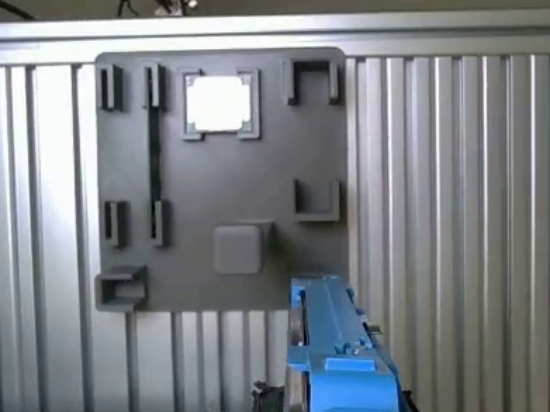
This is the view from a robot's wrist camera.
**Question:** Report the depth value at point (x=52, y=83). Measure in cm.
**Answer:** About 46.7 cm

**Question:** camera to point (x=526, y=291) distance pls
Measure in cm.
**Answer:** About 46.2 cm

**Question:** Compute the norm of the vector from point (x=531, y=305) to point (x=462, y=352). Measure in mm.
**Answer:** About 70 mm

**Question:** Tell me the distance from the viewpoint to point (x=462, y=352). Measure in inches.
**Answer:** About 18.5 in

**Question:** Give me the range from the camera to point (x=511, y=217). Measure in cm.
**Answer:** About 45.8 cm

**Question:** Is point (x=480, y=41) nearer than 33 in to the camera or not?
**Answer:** Yes

